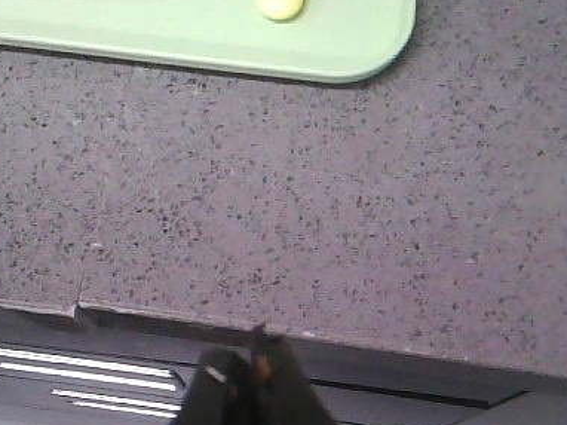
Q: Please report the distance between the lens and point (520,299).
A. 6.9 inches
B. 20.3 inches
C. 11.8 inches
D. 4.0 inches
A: C
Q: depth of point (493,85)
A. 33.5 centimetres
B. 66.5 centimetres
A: A
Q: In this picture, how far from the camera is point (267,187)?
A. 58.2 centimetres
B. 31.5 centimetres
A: B
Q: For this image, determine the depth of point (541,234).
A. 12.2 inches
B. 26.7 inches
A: A
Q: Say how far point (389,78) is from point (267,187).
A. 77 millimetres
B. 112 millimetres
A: A
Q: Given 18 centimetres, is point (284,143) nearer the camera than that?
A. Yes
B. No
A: B
